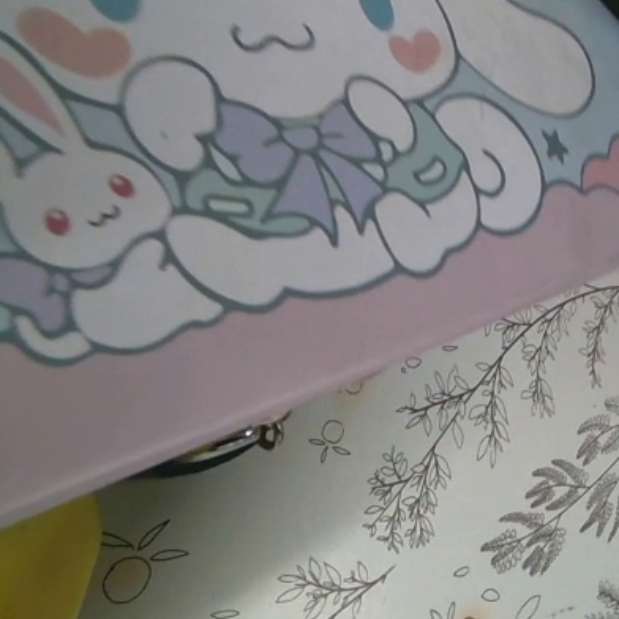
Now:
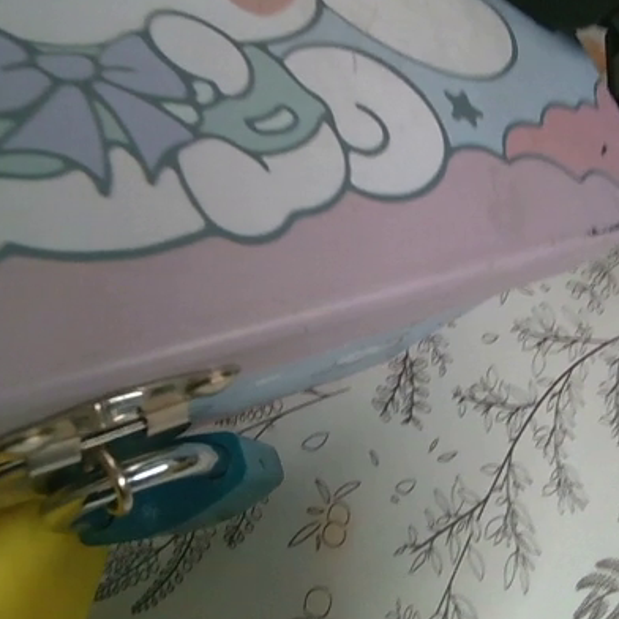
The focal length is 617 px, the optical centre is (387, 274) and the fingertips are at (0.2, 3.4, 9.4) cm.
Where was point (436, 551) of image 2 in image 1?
[428, 418]
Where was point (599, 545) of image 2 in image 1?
[557, 447]
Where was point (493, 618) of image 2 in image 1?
[463, 479]
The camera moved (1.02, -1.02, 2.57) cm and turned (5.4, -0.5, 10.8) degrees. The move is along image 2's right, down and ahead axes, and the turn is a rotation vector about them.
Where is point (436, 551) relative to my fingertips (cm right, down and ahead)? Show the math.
In image 1: (428, 418)
Lens distortion: small
With the camera's turn undone = (428, 418) rotated by (-5.4, 0.5, -10.8) degrees = (467, 470)
Disparity in y = 470 - 551 = -81 px
Pixels from centre = 470 - 274 = 196 px
Depth = (focal length * move down - pixels from centre * move ahead) / disparity = (617 * (-1.02) - 196 * 2.57) / (-81) = (-629.34 - 503.72) / (-81) = -1133.06 / (-81) = 14.0 cm
Right of the camera = (x - centre x) * depth / focal length = (436 - 387) * 14.0 / 617 = 1.1 cm
Down from the camera = (y - centre y) * depth / focal length = (551 - 274) * 14.0 / 617 = 6.3 cm
From the fingertips = (right, down, depth) - fingertips = (1.1, 6.3, 14.0) - (0.2, 3.4, 9.4) = (0.9, 2.9, 4.6) cm
Would the fingertips close on that exact spot? no
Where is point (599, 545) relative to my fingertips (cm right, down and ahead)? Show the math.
In image 1: (557, 447)
Lens distortion: small
With the camera's turn undone = (557, 447) rotated by (-5.4, 0.5, -10.8) degrees = (604, 475)
Disparity in y = 475 - 545 = -70 px
Pixels from centre = 475 - 274 = 201 px
Depth = (focal length * move down - pixels from centre * move ahead) / disparity = (617 * (-1.02) - 201 * 2.57) / (-70) = (-629.34 - 516.57) / (-70) = -1145.91 / (-70) = 16.4 cm
Right of the camera = (x - centre x) * depth / focal length = (599 - 387) * 16.4 / 617 = 5.6 cm
Down from the camera = (y - centre y) * depth / focal length = (545 - 274) * 16.4 / 617 = 7.2 cm
From the fingertips = (right, down, depth) - fingertips = (5.6, 7.2, 16.4) - (0.2, 3.4, 9.4) = (5.4, 3.8, 7.0) cm
Would the fingertips close on that exact spot? no
